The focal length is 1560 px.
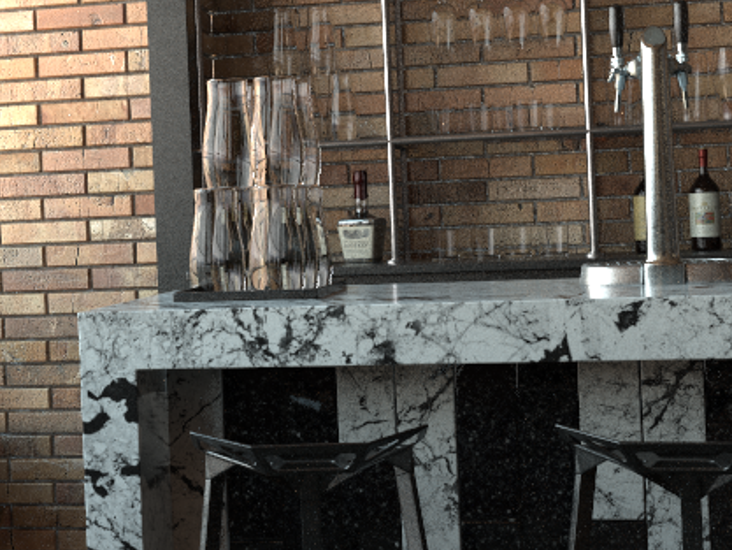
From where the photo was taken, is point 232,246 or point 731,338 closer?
point 731,338

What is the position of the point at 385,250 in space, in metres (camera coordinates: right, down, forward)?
(0.06, -0.08, 4.95)

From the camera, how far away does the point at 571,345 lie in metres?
2.56

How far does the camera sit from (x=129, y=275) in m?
4.64

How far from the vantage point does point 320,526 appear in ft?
8.48

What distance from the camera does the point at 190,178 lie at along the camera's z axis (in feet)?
15.1

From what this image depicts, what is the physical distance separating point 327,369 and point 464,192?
2.17 m

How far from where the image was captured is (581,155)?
15.9ft

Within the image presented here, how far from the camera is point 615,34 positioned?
3.01m

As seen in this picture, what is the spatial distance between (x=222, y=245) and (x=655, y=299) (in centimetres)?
80

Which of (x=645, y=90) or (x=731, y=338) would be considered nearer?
(x=731, y=338)

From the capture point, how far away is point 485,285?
310cm

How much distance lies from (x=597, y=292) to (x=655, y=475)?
0.36 metres

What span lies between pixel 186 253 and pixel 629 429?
83.3 inches

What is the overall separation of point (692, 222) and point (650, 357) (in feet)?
7.13

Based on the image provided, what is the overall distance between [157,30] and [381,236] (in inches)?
36.0

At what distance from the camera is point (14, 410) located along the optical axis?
186 inches

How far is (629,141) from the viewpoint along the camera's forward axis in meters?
4.84

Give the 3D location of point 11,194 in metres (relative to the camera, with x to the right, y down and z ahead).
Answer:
(-1.08, -0.25, 4.68)

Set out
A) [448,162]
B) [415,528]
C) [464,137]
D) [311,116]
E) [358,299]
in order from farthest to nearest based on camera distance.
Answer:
[448,162], [464,137], [311,116], [358,299], [415,528]

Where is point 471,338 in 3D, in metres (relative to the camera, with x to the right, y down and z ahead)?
(0.17, 0.10, 2.58)

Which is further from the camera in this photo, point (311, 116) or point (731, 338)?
point (311, 116)

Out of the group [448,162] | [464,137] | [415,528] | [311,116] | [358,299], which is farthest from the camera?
[448,162]
